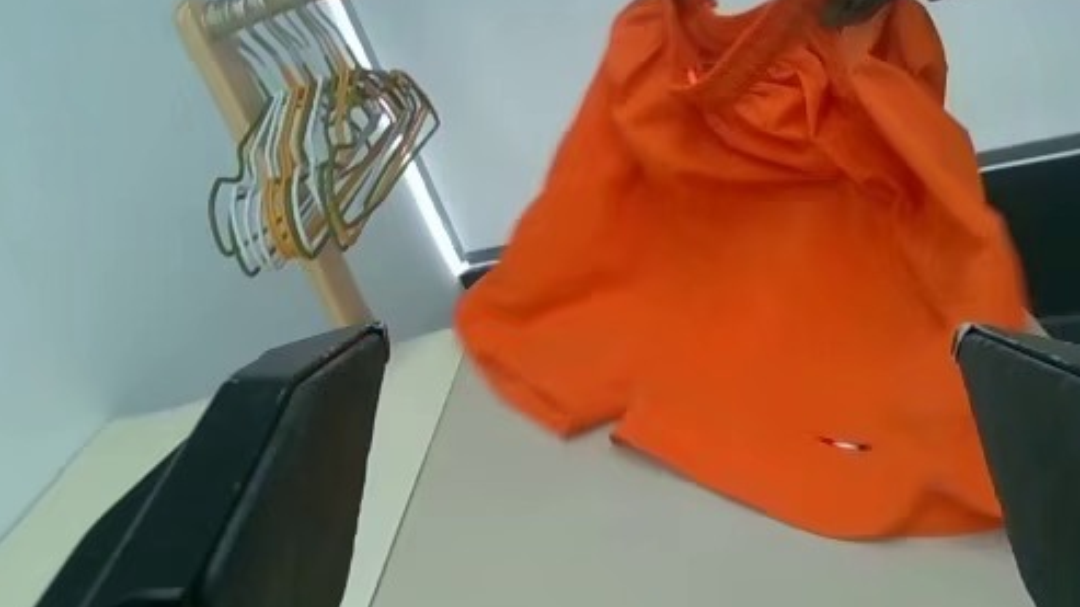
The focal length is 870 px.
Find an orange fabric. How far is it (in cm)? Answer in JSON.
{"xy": [759, 242], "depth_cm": 52.3}
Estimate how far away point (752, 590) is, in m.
0.371
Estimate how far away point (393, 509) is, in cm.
52.7
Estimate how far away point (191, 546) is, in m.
0.063
